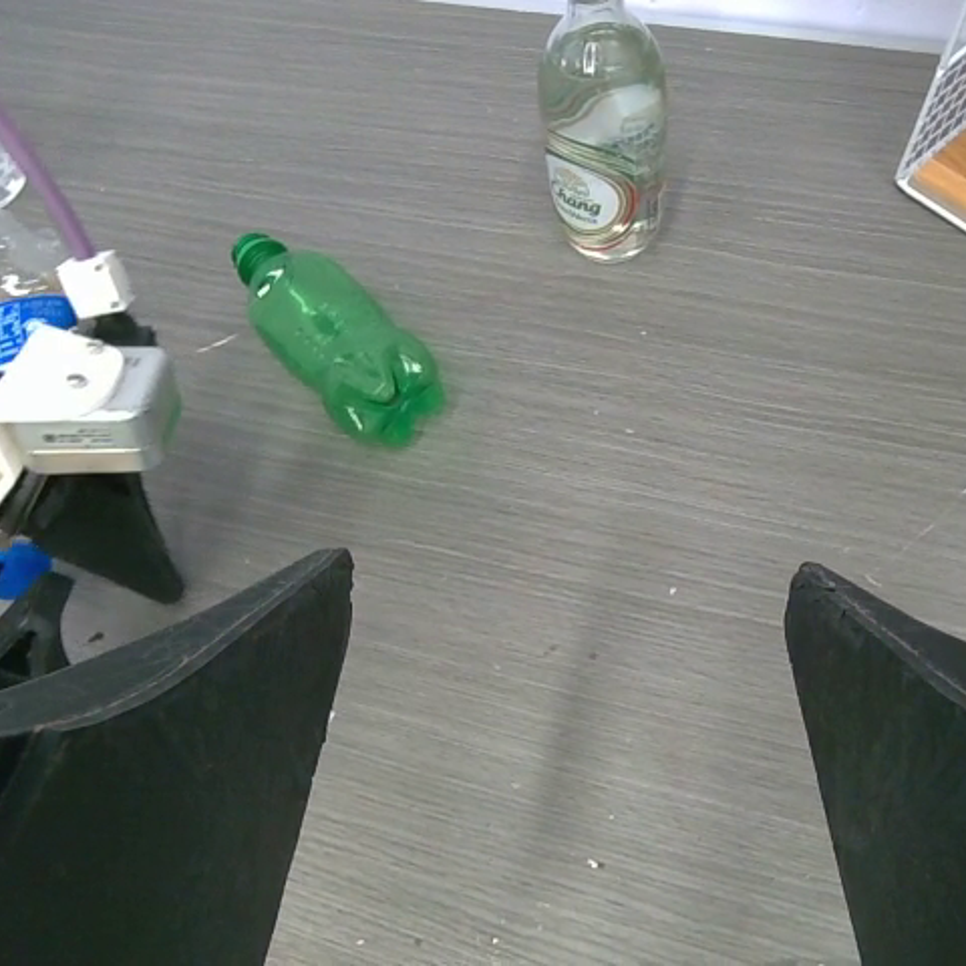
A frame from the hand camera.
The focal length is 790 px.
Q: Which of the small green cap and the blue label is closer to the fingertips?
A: the blue label
